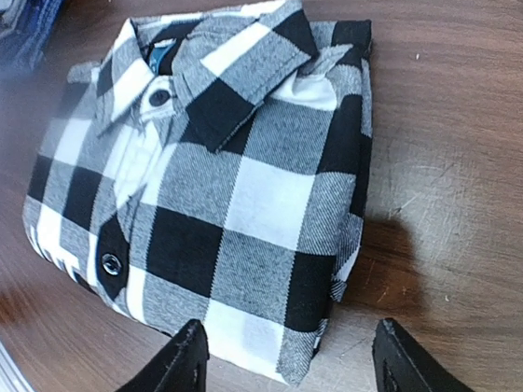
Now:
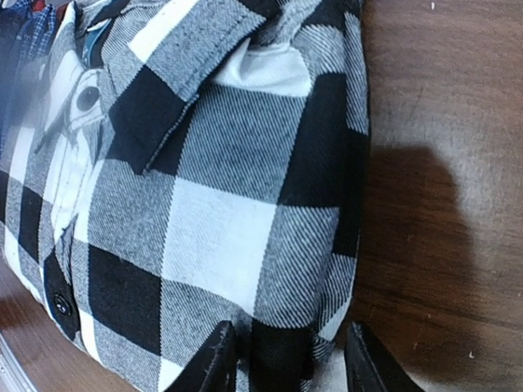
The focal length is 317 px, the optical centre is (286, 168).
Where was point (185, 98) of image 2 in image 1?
[254, 102]
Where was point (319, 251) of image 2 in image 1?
[344, 201]
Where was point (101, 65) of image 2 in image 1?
[170, 74]
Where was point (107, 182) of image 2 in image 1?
[181, 158]
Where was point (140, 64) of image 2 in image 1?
[213, 77]
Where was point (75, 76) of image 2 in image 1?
[145, 79]
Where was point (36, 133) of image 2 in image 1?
[98, 122]
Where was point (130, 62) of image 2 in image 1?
[205, 74]
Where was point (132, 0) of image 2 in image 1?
[197, 28]
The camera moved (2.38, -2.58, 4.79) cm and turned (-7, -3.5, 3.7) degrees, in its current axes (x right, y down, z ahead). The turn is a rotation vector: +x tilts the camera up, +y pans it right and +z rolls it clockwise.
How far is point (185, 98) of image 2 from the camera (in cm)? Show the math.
Match in image 1: (254, 102)
Lens distortion: too large to triangulate
Depth by eye: about 9.8 cm
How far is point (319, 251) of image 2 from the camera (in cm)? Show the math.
Match in image 1: (344, 201)
Lens distortion: small
With the camera's turn undone = (344, 201) rotated by (7, 3.5, -3.7) degrees = (365, 158)
Shift in y = 158 - 251 = -93 px
Pixels from centre = 158 - 168 = -10 px
Depth = (focal length * move down - pixels from centre * move ahead) / shift = (317 * (-2.58) - (-10) * 4.79) / (-93) = (-817.86 - (-47.9)) / (-93) = -769.96 / (-93) = 8.3 cm
